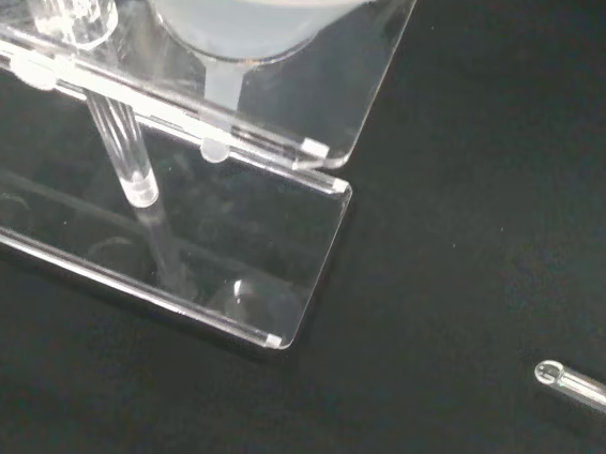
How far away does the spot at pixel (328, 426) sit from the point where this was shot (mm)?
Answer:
304 mm or so.
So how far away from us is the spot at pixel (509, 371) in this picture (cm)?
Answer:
Depth: 31.9 cm.
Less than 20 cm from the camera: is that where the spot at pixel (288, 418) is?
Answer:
Nope
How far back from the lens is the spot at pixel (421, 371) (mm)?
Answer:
I'd estimate 316 mm.
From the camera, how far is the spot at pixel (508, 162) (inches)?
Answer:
That's 14.3 in.
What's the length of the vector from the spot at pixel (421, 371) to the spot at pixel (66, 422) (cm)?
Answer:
The distance is about 16.6 cm.
